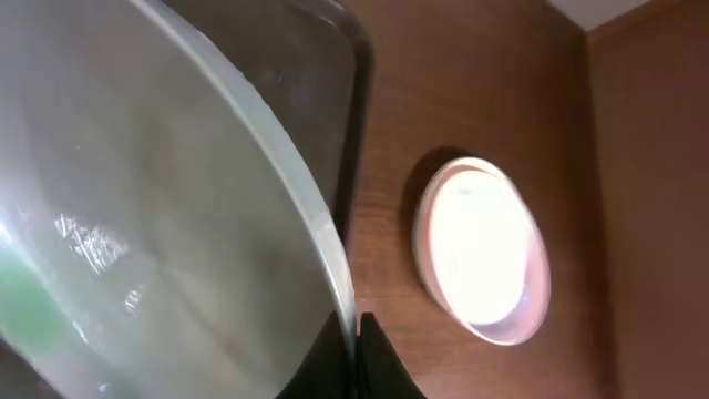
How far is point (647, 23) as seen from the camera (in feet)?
1.934

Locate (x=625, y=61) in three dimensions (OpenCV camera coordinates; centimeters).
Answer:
(46.9, -23.4, 60.9)

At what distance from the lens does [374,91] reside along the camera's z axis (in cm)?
37.4

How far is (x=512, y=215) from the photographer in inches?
18.03

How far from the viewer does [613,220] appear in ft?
1.950

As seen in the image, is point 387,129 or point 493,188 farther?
point 493,188

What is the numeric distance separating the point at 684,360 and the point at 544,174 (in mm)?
324

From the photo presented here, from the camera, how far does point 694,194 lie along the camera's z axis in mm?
516

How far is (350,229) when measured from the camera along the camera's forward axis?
12.91 inches

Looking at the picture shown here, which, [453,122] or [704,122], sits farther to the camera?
[704,122]

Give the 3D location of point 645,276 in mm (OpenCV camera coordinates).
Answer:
(454, 121, 550)

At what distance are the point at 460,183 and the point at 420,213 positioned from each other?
7.3 cm

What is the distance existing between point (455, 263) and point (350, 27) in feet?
0.893

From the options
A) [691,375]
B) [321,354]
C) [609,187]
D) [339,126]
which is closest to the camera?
[321,354]

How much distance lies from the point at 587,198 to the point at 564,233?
10.4 cm

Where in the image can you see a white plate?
(166, 222)

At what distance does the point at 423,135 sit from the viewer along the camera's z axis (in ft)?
1.321

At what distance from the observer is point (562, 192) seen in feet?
1.792
